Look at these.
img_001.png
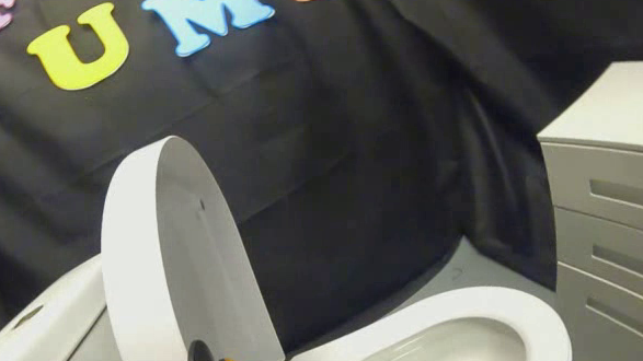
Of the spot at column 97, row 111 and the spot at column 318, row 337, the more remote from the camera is the spot at column 318, row 337.
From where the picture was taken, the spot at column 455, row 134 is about 47 in away.
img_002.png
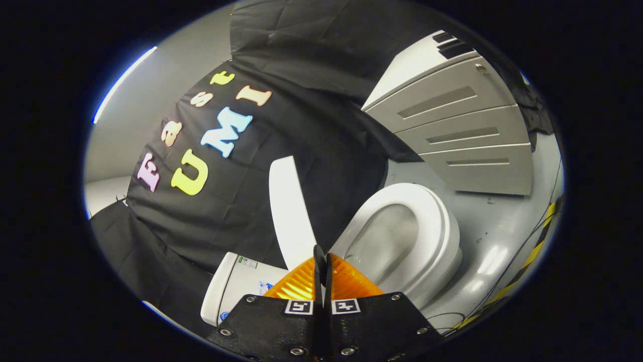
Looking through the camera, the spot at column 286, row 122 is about 41 in away.
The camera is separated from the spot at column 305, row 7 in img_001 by 43 in.
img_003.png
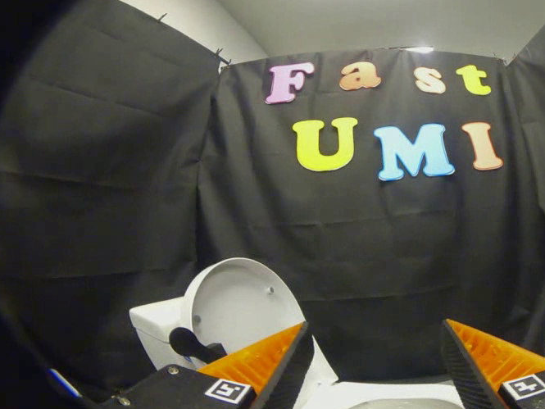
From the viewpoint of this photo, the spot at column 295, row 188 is 47 in away.
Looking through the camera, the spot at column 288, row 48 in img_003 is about 96 in away.
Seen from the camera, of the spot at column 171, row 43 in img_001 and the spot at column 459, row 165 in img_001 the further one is the spot at column 459, row 165 in img_001.
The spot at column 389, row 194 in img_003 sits 41 in from the camera.
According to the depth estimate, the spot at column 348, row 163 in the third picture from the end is 44 in from the camera.
